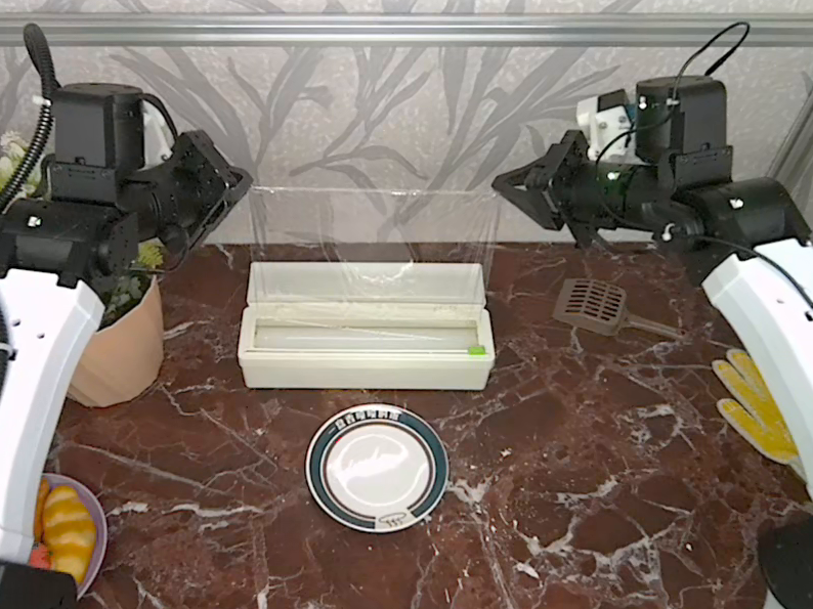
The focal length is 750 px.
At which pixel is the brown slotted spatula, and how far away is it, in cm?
(596, 305), 112.8 cm
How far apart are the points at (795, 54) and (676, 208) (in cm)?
62.8
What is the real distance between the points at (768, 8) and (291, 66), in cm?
62.2
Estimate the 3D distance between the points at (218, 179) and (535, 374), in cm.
61.3
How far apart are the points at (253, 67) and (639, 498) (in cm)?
76.1
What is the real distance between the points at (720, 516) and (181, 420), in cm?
70.8
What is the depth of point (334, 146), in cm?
112.9
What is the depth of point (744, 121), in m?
1.098
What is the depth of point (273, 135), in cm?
111.5
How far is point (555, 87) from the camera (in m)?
1.059
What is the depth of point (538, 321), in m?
1.143
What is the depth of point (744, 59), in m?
1.025
